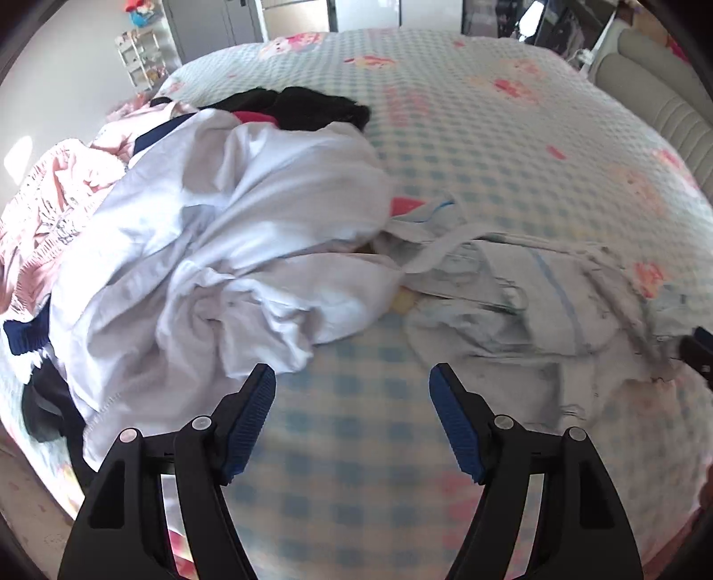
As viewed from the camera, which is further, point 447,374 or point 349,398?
point 349,398

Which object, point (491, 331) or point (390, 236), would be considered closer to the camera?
point (491, 331)

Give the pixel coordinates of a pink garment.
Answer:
[45, 200]

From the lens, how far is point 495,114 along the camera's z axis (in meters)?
0.501

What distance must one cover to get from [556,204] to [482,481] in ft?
1.545

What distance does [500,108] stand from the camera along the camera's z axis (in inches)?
21.01

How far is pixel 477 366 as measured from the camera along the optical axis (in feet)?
0.711

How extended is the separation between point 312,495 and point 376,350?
0.123 metres

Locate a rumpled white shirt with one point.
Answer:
(222,249)

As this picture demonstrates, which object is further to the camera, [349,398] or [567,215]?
[567,215]

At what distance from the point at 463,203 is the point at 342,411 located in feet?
0.944

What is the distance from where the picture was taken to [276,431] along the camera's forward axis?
171mm

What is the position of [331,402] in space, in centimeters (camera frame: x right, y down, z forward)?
(-1.3, 7.8, 18.9)

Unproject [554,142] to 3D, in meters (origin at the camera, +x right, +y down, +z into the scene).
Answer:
(0.534, -0.399, 0.483)

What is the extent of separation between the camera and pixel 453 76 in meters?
0.586

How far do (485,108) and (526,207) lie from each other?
0.397 m

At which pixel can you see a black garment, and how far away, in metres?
[311, 106], 0.395 metres

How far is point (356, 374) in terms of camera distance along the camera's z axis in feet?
0.666

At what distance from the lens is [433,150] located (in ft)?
1.229

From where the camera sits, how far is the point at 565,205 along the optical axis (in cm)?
34.9
